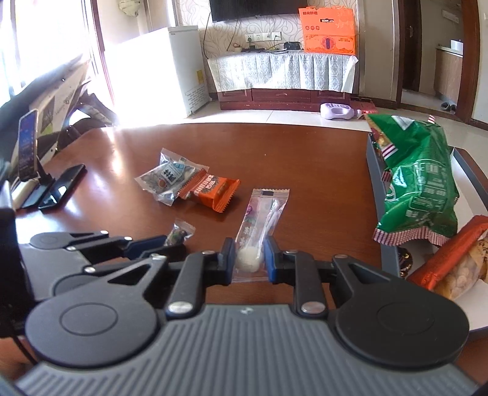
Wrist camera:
### Destination is the green snack bag at <422, 194>. Moving the orange packet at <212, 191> there: closer to the camera or farther from the camera?
Closer.

### As the image shows it, is the green snack bag at <422, 194> left or right of the orange packet?
Right.

### In terms of width, is the orange packet larger than 1 inch? (yes/no)
Yes.

